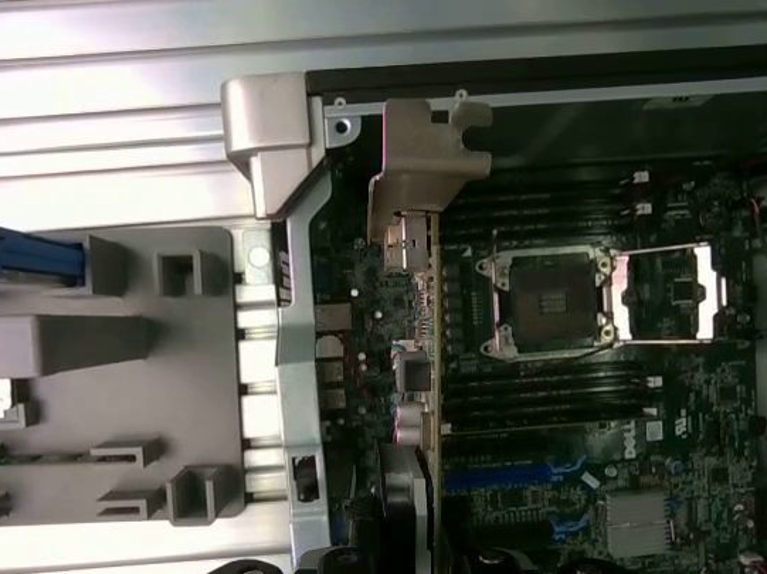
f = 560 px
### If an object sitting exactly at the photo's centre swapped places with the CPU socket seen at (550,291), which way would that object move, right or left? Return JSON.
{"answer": "right"}

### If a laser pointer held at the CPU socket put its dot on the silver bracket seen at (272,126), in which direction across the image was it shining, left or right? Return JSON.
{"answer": "left"}

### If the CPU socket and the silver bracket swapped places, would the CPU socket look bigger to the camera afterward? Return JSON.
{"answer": "yes"}

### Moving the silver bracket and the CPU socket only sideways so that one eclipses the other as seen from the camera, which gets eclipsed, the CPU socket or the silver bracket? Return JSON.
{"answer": "the CPU socket"}

